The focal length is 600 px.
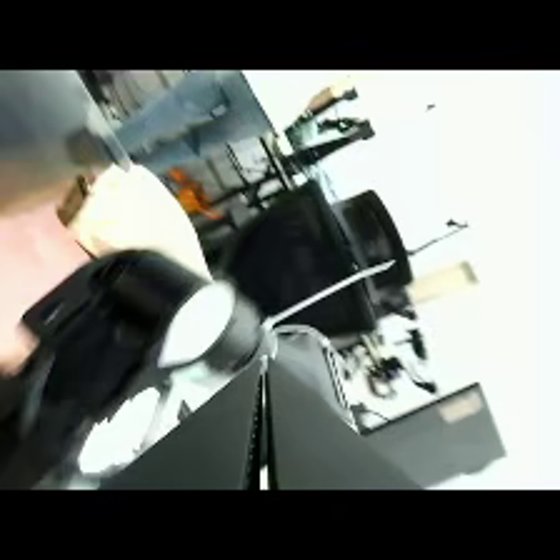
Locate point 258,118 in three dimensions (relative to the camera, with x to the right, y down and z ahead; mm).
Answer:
(-10, -656, 2297)

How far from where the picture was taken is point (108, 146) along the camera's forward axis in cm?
109.2

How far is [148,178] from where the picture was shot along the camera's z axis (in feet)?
3.290

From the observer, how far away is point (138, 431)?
863 millimetres

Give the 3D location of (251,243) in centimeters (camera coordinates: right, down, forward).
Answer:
(-3.0, -13.7, 178.5)

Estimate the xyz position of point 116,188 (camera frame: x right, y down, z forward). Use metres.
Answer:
(-0.226, -0.158, 0.936)

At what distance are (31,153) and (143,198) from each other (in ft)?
0.600

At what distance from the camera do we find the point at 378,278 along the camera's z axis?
1788 mm

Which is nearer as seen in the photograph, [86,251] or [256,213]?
[86,251]

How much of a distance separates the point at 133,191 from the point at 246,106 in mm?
1393

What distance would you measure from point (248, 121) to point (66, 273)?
1.616m

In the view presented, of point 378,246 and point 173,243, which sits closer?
point 173,243

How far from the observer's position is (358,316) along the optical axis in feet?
5.803

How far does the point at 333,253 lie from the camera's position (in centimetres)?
174.3

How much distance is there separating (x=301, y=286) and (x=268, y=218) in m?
0.221

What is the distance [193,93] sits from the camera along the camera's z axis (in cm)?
220.9

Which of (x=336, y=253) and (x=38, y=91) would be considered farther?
(x=336, y=253)

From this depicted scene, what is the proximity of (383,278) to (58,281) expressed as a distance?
3.821 feet

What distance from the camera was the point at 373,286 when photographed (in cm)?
178.2

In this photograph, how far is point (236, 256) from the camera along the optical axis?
179.5 centimetres

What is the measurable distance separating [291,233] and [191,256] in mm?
790
